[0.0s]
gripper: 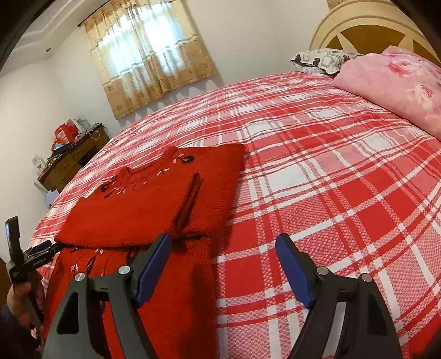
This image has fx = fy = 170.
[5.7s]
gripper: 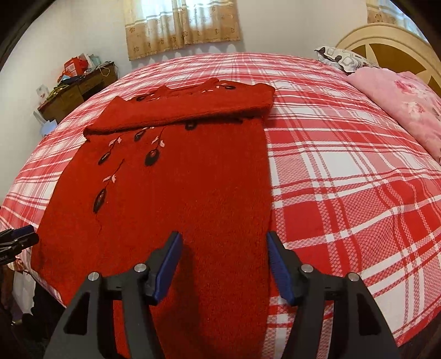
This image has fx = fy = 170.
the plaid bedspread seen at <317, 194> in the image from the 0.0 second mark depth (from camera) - 0.148 metres
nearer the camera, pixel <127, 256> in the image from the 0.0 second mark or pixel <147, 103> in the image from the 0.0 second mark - Pixel <127, 256> in the image from the 0.0 second mark
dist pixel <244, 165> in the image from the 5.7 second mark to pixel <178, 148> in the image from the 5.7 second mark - 0.086 metres
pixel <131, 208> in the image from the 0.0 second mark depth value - 0.210 metres
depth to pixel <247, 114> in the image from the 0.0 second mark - 0.395 metres
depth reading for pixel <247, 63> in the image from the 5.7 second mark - 0.584 metres
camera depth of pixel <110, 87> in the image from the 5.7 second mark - 0.678 metres
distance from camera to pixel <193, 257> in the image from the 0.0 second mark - 0.135 metres
